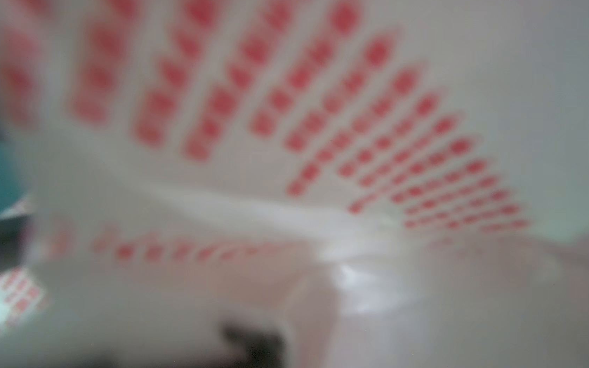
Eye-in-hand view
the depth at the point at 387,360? 0.066 m
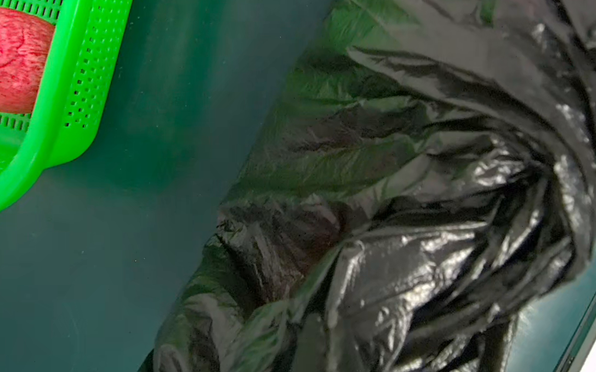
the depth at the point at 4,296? 0.337 m
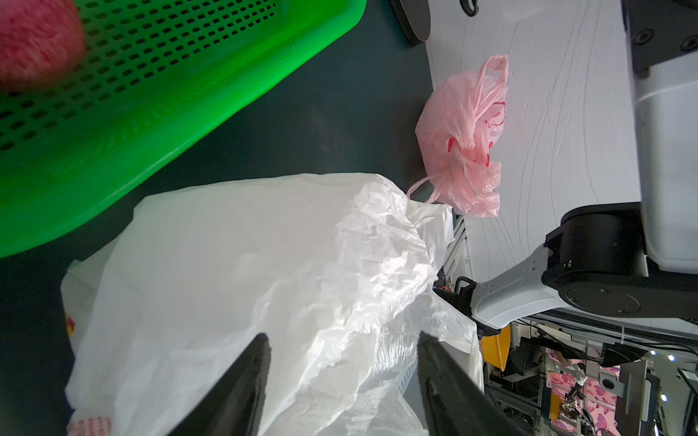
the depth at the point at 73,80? 0.161 m
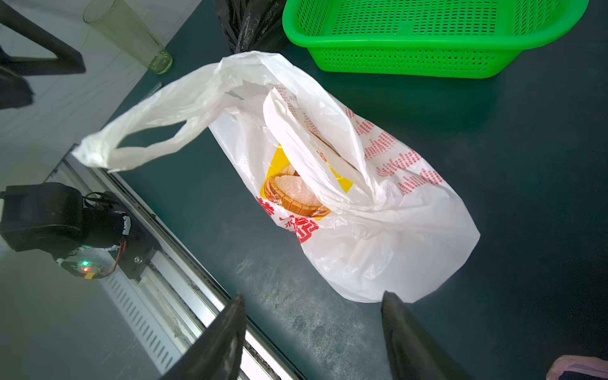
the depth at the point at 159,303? 0.356 m
